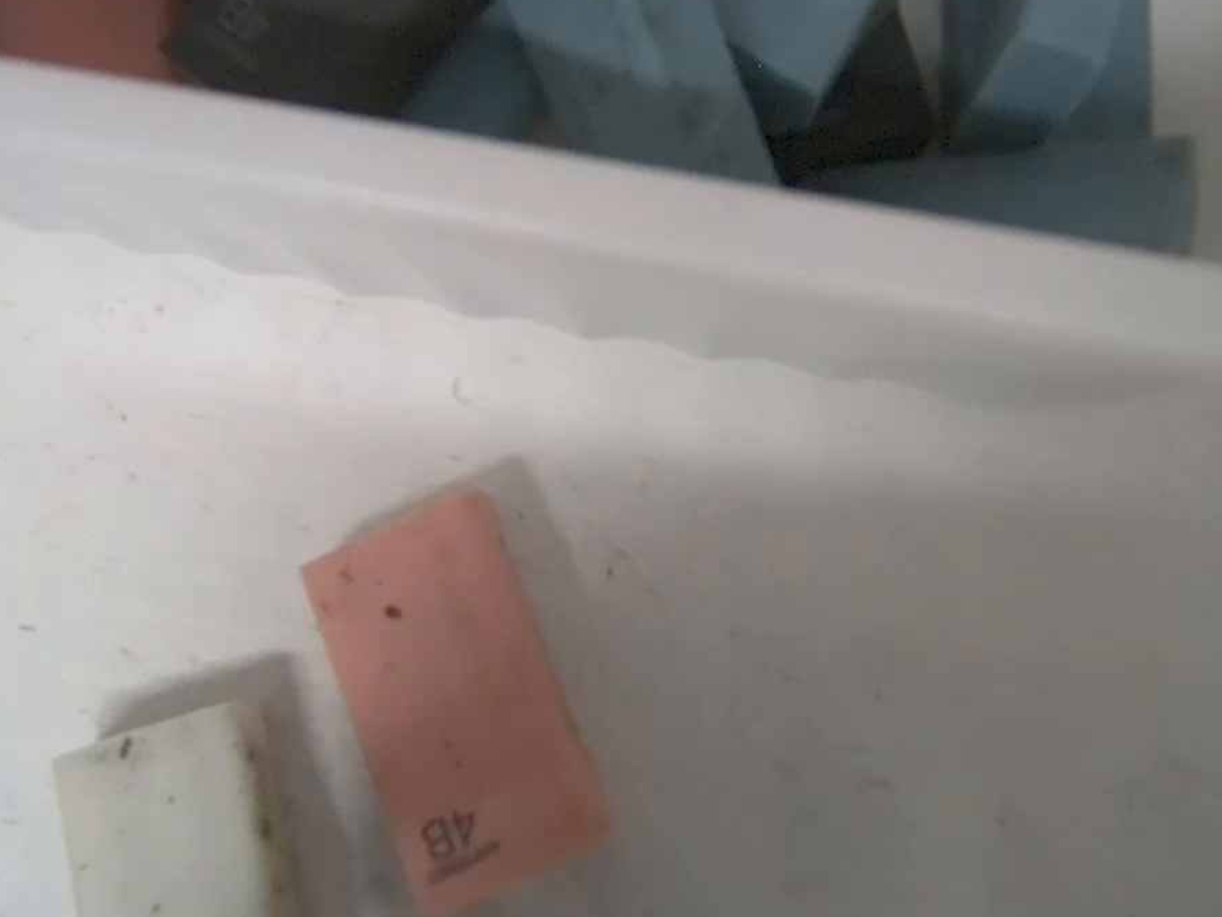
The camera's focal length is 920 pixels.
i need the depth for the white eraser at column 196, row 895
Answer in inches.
Approx. 4.4 in.

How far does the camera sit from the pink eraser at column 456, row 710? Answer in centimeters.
Approx. 11.4 cm.

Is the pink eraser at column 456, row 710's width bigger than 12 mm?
Yes.

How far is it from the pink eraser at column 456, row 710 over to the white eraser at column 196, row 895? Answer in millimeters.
Approx. 38 mm.

